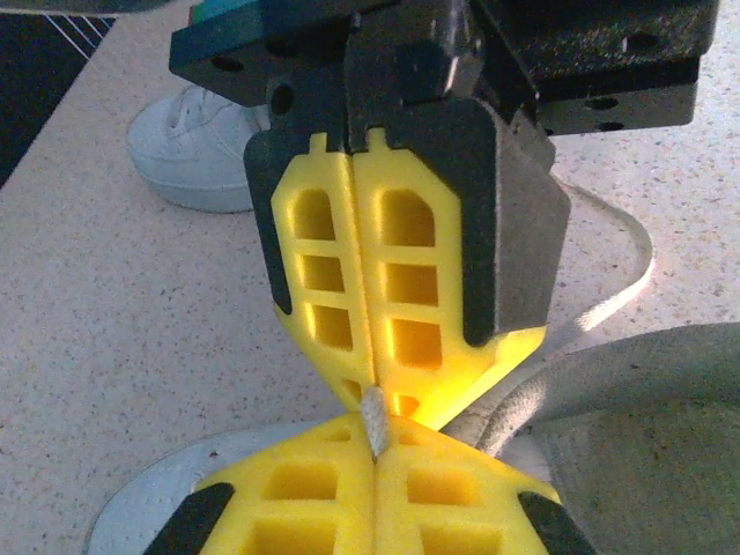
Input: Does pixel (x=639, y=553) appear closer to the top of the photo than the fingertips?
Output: no
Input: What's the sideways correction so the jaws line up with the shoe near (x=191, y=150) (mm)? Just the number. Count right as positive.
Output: -118
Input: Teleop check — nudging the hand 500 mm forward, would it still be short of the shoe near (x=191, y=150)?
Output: no
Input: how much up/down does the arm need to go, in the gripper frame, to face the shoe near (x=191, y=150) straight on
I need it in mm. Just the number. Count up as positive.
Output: 15
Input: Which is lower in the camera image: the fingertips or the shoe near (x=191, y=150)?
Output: the fingertips
